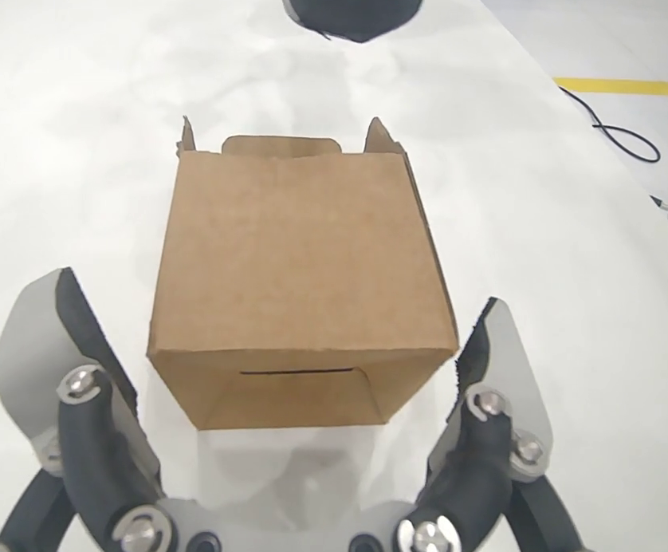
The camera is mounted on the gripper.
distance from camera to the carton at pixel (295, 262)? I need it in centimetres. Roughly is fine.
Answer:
11 centimetres
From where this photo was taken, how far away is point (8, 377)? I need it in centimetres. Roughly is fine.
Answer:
7 centimetres
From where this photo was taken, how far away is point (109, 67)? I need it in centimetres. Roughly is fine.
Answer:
31 centimetres
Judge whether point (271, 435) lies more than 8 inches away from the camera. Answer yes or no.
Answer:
no
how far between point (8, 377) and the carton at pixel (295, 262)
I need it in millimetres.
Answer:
72 millimetres
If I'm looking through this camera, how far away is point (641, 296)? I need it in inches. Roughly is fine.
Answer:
9 inches
